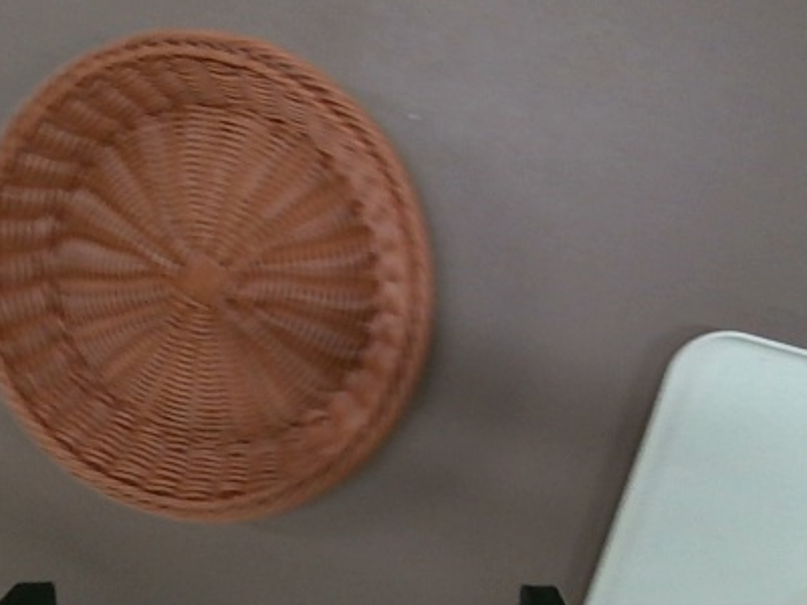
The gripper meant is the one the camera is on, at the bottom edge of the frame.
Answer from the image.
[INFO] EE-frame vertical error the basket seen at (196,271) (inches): up by 1.6
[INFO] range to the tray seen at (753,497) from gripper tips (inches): 16.3
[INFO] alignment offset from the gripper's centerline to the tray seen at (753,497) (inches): right by 10.3 and down by 3.8
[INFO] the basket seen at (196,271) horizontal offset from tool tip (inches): left by 3.4
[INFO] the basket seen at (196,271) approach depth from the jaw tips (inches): 13.8
